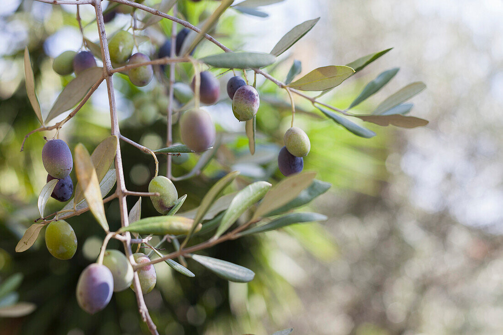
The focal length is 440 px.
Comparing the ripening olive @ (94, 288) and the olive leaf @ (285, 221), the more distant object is the olive leaf.
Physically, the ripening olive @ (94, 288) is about 2.1 centimetres in length.
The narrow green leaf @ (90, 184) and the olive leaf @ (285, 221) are 9.6 centimetres apart.
